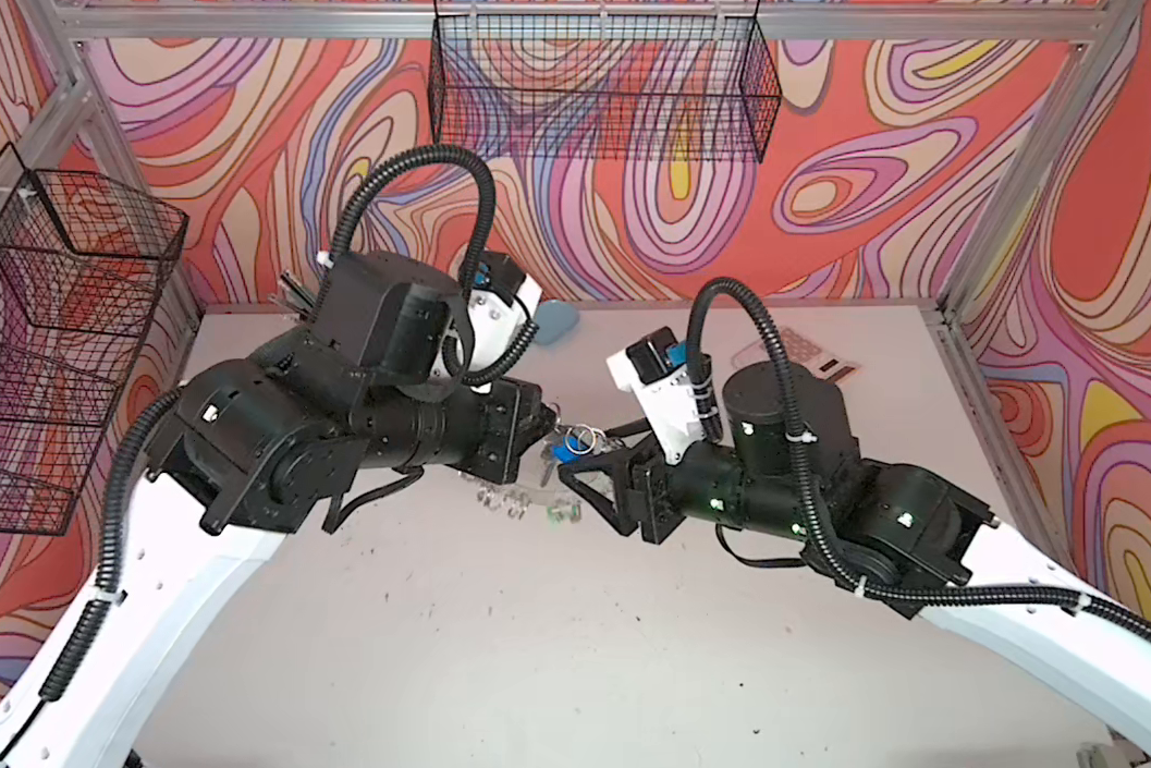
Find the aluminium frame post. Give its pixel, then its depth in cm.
(69, 7), 89.5 cm
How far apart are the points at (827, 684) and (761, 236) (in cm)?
64.1
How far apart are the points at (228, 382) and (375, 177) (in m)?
0.128
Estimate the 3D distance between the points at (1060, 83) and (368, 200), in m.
0.984
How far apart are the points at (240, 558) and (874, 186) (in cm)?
103.8
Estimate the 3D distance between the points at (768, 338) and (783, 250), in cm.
82.6
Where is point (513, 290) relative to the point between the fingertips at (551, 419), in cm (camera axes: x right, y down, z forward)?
-2.7, -9.1, -6.9
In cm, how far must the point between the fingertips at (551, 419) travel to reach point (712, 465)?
12.7
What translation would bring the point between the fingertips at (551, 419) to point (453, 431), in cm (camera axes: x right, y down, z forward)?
-6.2, 0.3, -11.5
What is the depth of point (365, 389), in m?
0.423
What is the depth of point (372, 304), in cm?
40.9
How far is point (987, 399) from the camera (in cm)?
119.4
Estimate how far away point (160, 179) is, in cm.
108.6
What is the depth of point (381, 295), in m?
0.410
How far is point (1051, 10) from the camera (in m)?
0.938
